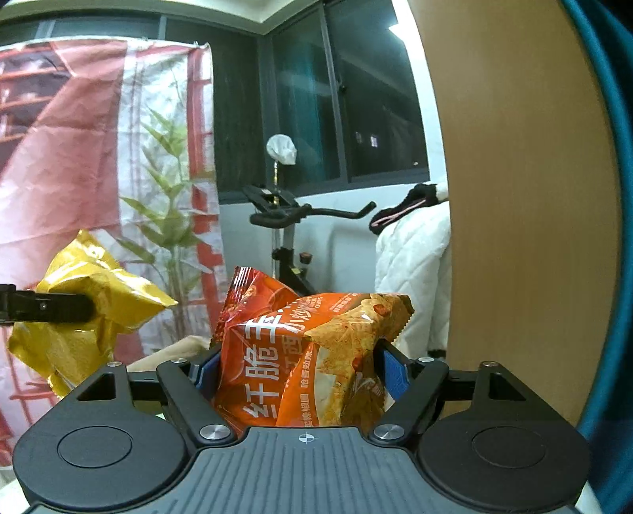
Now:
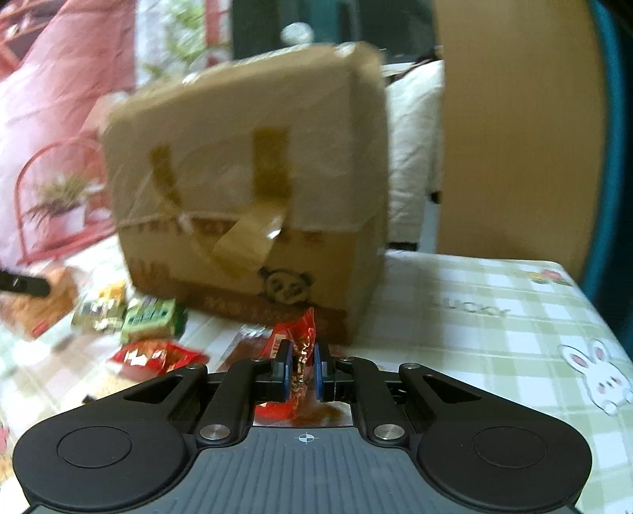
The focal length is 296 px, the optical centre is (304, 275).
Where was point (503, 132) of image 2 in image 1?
[513, 318]
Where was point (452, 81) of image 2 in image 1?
[461, 262]
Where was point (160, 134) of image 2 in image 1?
hidden
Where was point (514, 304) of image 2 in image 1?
out of view
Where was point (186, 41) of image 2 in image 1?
[170, 170]
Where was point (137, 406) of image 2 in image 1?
on the gripper
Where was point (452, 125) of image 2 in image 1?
[459, 313]
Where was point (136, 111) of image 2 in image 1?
hidden
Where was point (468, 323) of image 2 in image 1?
out of view
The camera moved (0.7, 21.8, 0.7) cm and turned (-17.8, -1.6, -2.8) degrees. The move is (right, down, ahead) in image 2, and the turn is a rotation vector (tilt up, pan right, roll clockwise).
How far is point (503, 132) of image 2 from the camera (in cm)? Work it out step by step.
Same point in image 1: (513, 318)
Lens distortion: too large to triangulate
Depth by eye: about 38.7 cm
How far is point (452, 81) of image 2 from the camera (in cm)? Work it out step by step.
Same point in image 1: (461, 262)
Lens distortion: too large to triangulate
Depth by eye: about 41.3 cm
